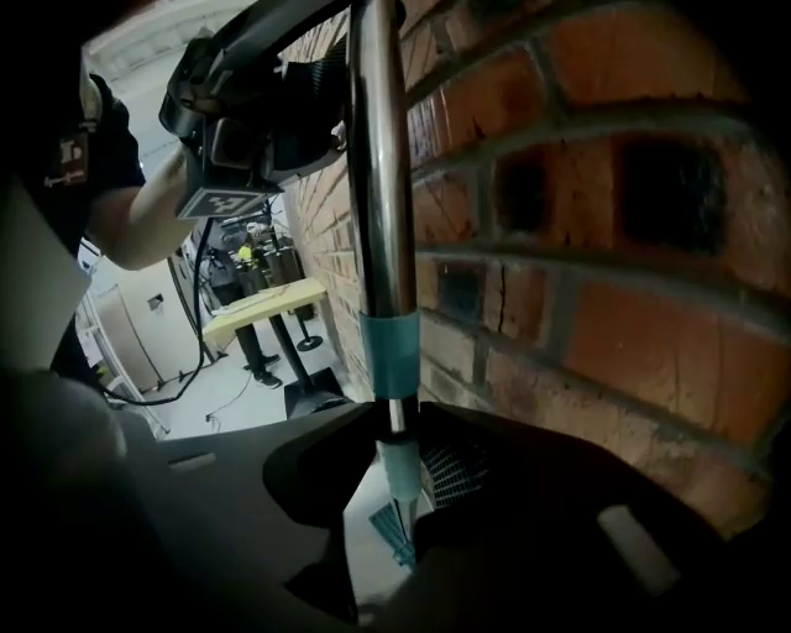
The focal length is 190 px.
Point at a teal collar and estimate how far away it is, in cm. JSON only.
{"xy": [392, 352], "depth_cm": 8.6}
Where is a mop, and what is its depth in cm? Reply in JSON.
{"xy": [380, 187], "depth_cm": 6.4}
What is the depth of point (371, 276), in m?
0.078
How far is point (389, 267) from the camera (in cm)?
7.5
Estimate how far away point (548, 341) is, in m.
0.084
